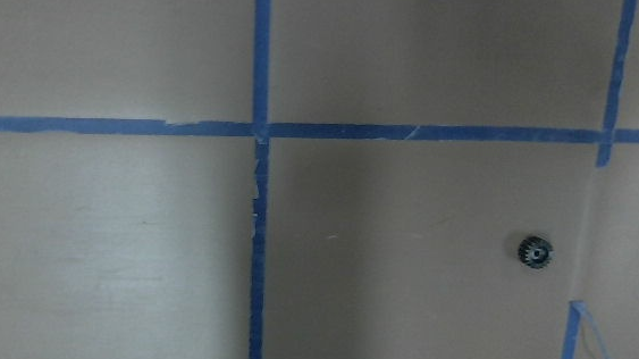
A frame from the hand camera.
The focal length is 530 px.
What depth would a depth sensor at the camera report for the gear at x=535, y=249?
(A) 0.18 m (B) 0.38 m
B
Does the gear at x=535, y=249 stretch wider than 0.01 m?
(A) Yes (B) No
A
